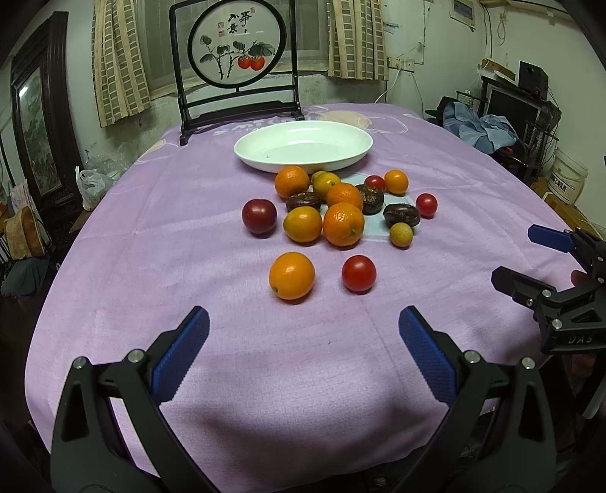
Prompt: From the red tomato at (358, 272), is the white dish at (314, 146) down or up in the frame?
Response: Up.

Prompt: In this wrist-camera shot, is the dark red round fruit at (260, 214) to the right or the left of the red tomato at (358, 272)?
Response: Left.

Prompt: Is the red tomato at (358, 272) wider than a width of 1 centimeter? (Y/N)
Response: Y.

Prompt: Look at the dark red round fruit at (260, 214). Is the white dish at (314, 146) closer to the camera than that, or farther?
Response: Farther.

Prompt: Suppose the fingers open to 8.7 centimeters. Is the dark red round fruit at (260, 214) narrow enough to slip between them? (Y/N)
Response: Y.

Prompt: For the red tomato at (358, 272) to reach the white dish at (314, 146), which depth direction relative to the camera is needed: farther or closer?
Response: Farther.

